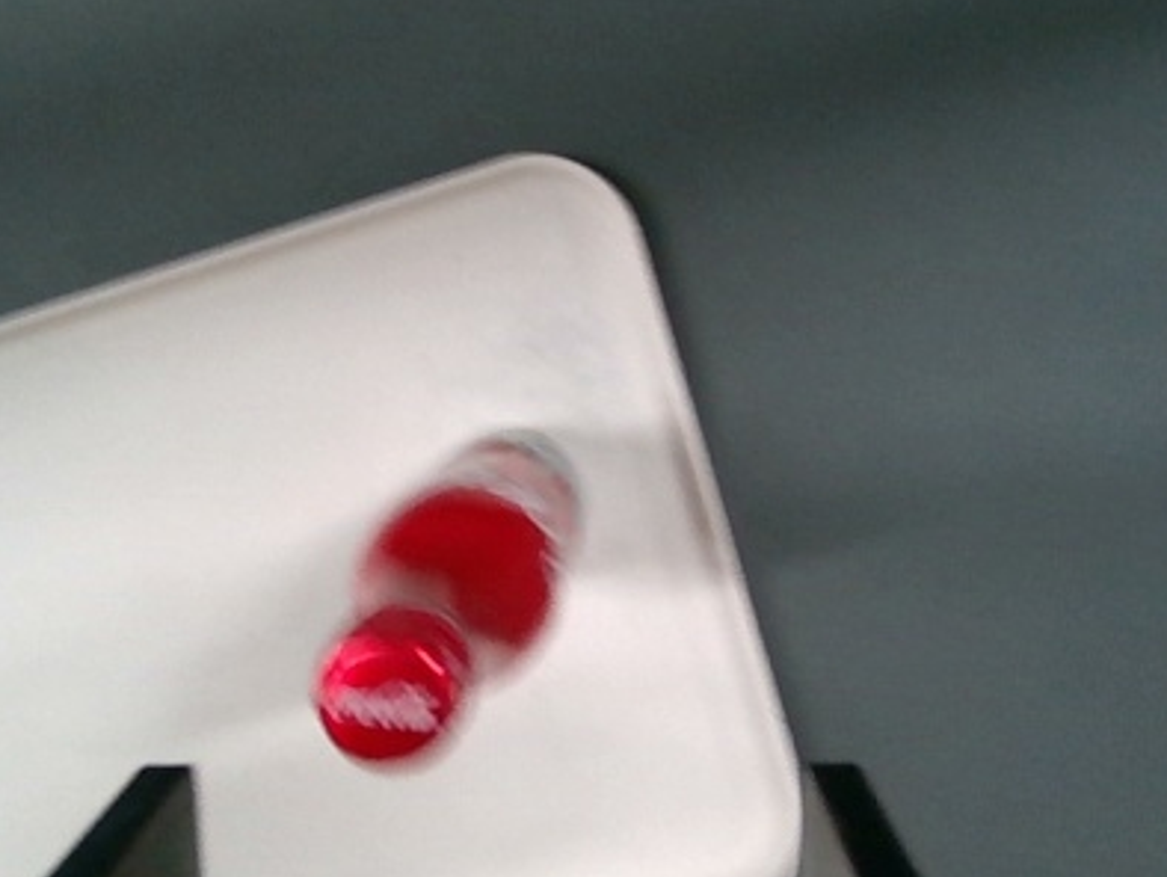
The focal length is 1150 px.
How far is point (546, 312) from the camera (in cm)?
37.3
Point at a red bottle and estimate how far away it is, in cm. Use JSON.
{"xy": [457, 582], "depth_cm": 25.0}
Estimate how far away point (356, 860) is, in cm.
39.8
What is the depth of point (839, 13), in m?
0.360
